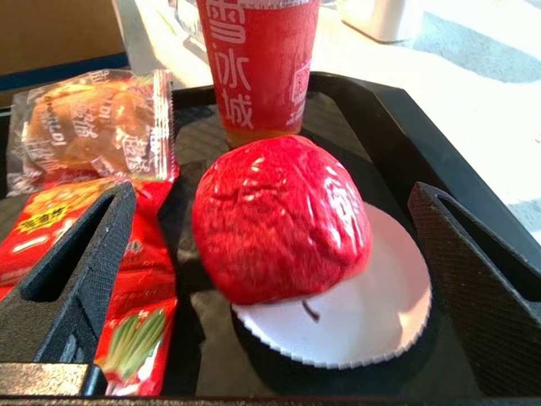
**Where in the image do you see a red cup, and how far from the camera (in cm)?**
(256, 62), 20.9 cm

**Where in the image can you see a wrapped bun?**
(90, 124)

